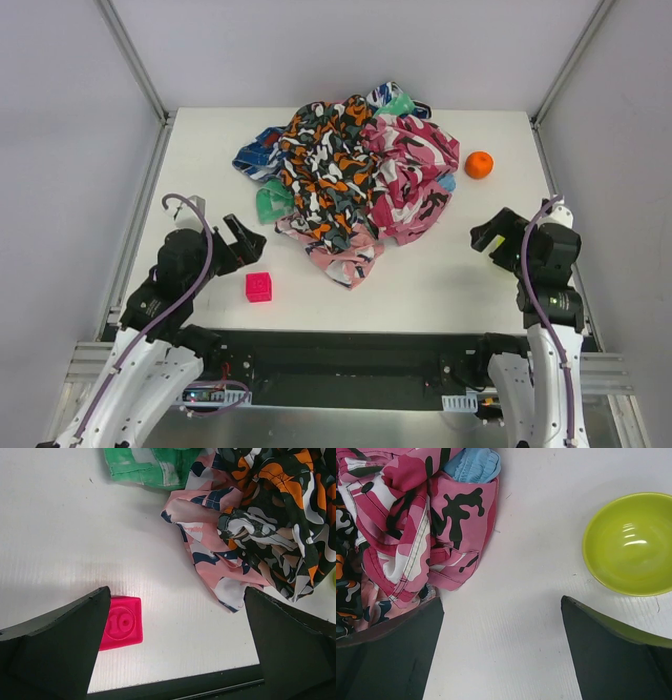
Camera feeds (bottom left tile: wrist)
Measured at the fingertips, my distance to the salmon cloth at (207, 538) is 15.3 cm.
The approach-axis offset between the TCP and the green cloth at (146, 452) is 23.2 cm.
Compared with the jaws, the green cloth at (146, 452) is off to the left.
